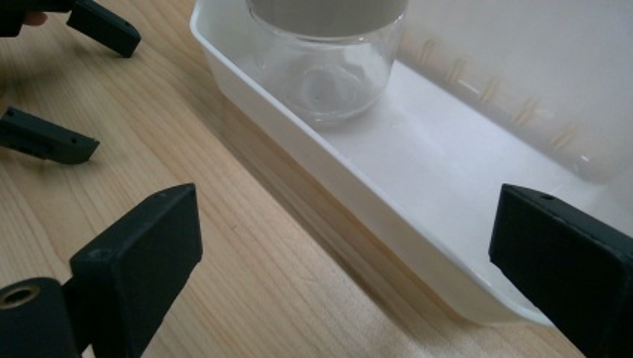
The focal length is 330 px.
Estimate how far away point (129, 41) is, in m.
0.227
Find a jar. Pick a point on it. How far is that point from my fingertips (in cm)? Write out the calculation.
Where the fingertips would meet: pixel (341, 197), depth ≈ 11.2 cm
Jar: pixel (329, 67), depth ≈ 15.3 cm
Ahead = object depth − fingertip depth = 15.3 − 11.2 = 4.1 cm
Right of the fingertips ≈ -0.3 cm
Down from the fingertips ≈ -5.9 cm
Straight-line distance = √(ahead² + right² + down²) = √(4.1² + (-0.3)² + (-5.9)²) = 7.2 cm
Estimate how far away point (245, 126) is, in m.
0.205
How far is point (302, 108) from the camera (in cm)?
18.3
